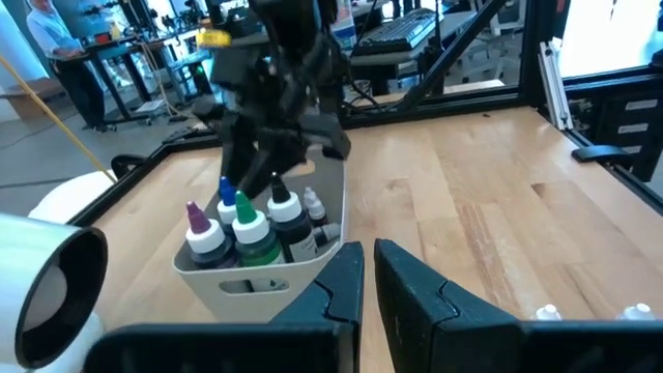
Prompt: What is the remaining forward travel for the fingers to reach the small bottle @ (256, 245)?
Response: 0.14 meters

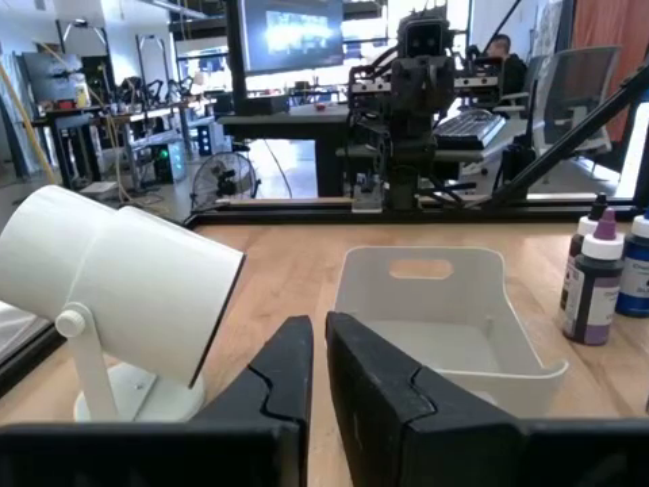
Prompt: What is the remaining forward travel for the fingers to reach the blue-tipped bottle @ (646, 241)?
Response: 0.28 meters

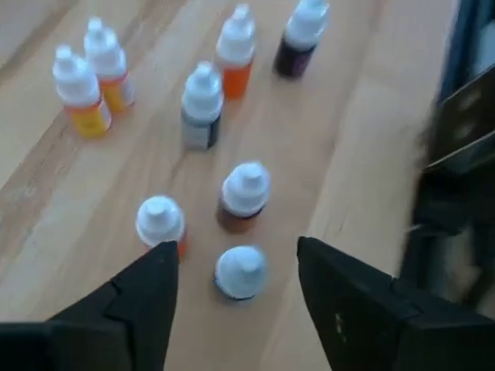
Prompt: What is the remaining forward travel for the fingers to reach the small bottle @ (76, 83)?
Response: 0.05 meters

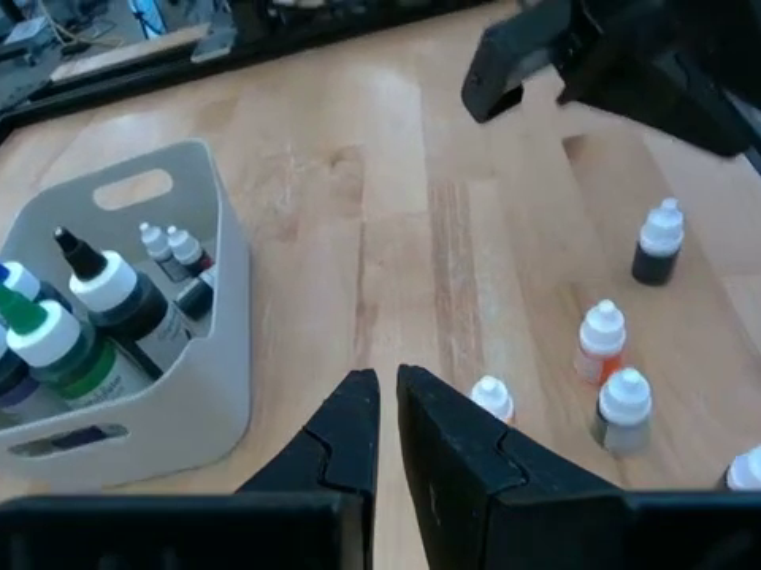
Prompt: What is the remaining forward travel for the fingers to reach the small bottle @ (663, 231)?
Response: 0.14 meters

